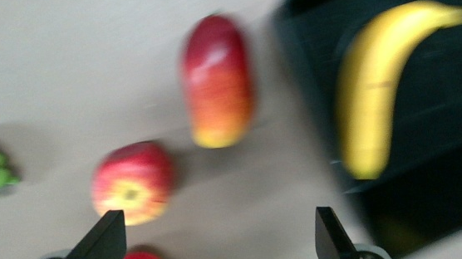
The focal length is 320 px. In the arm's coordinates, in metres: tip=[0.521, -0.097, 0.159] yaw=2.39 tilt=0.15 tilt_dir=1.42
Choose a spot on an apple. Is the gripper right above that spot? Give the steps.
Apple: at (132, 182)
Where the gripper would land: (219, 133)
Gap right in the picture ≈ -0.076 m
Gap up in the picture ≈ -0.036 m
Picture right, in the arm's axes = (cos(yaw), sin(yaw)) = (cos(2.39), sin(2.39)) = (-0.731, 0.683)
Picture up, in the arm's axes = (-sin(yaw), cos(yaw)) = (-0.683, -0.731)
Move = gap right × picture right + gap up × picture up = -0.076 × (-0.731, 0.683) + (-0.036) × (-0.683, -0.731) = (0.080, -0.026) m
Target = tip + move = (0.521, -0.097) + (0.080, -0.026) = (0.601, -0.123) m
Distance to move = √(0.080² + (-0.026)²) = 0.084 m
Lined up (within 0.02 m)? 0.084 ≥ 0.02, so no
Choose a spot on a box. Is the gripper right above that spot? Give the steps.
Box: at (460, 116)
Where the gripper would land: (219, 133)
Gap right in the picture ≈ 0.271 m
Gap up in the picture ≈ -0.008 m (measured in the arm's xy plane; from this camera angle, the point appears above the landing spot)
Picture right, in the arm's axes = (cos(yaw), sin(yaw)) = (cos(2.39), sin(2.39)) = (-0.731, 0.683)
Picture up, in the arm's axes = (-sin(yaw), cos(yaw)) = (-0.683, -0.731)
Move = gap right × picture right + gap up × picture up = 0.271 × (-0.731, 0.683) + (-0.008) × (-0.683, -0.731) = (-0.193, 0.191) m
Target = tip + move = (0.521, -0.097) + (-0.193, 0.191) = (0.328, 0.094) m
Distance to move = √((-0.193)² + 0.191²) = 0.272 m
Lined up (within 0.02 m)? 0.272 ≥ 0.02, so no
